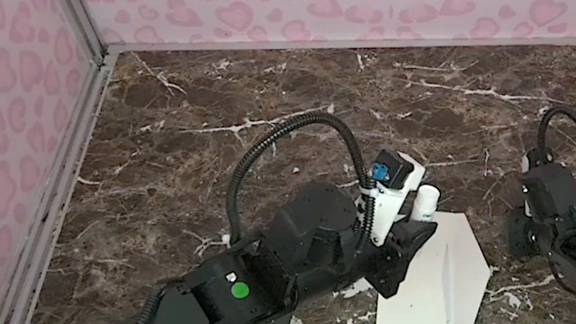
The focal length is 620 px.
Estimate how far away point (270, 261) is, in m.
0.559
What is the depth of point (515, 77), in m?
1.181
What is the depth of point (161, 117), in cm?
112.6
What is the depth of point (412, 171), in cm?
62.2
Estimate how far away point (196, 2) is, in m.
1.191
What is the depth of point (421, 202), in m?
0.694
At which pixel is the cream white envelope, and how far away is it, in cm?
(435, 304), 89.5 cm
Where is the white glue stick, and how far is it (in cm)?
(428, 200), 69.0 cm
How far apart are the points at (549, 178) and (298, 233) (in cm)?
35.0
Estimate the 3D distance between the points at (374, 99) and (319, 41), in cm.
20.1
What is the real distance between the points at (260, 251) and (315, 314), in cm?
36.6
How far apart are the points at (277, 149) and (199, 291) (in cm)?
55.1
